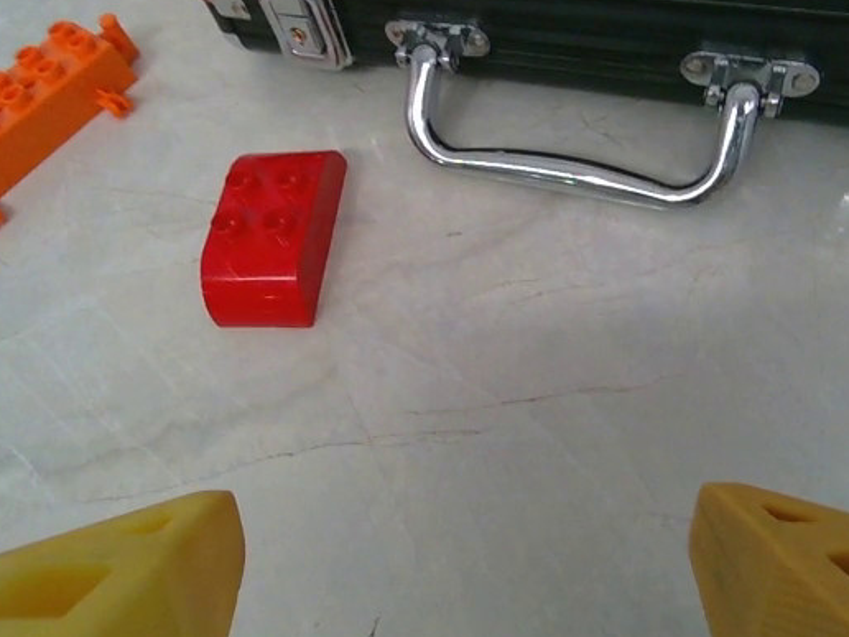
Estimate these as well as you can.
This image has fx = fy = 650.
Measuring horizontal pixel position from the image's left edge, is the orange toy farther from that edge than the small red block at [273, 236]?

No.

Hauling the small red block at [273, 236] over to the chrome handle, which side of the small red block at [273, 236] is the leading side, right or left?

Right.

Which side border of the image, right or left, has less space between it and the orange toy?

Left.

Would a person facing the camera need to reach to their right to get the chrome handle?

No.

